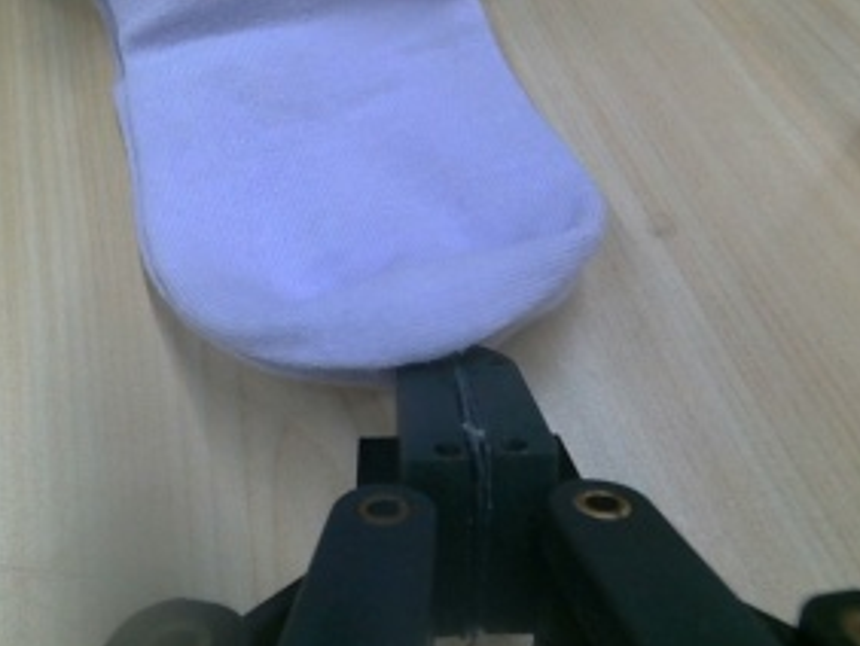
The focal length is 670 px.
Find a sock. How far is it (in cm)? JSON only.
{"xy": [367, 202], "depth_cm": 11.5}
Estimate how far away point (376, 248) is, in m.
0.107
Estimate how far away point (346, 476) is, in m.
0.114
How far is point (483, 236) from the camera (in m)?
0.107
